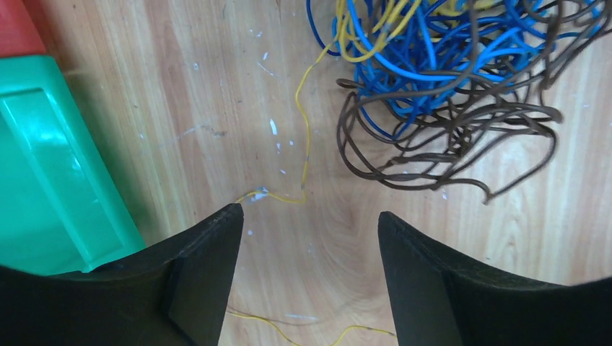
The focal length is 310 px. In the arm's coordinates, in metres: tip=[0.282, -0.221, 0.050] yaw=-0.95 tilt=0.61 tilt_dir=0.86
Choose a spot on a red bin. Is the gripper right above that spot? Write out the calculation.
Red bin: at (19, 39)
Where the gripper would land: (321, 190)
Error right in the image ≈ -0.139 m
Error up in the image ≈ 0.079 m
Image right, in the arm's axes = (cos(yaw), sin(yaw)) = (cos(-0.95), sin(-0.95)) = (0.582, -0.813)
Image up, in the arm's axes = (-sin(yaw), cos(yaw)) = (0.813, 0.582)
Move = error right * image right + error up * image up = -0.139 * (0.582, -0.813) + 0.079 * (0.813, 0.582) = (-0.017, 0.159) m
Goal = tip + move = (0.282, -0.221) + (-0.017, 0.159) = (0.265, -0.062) m
Distance to move = sqrt((-0.017)^2 + 0.159^2) = 0.160 m
Lined up (within 0.02 m)? 0.160 >= 0.02, so no
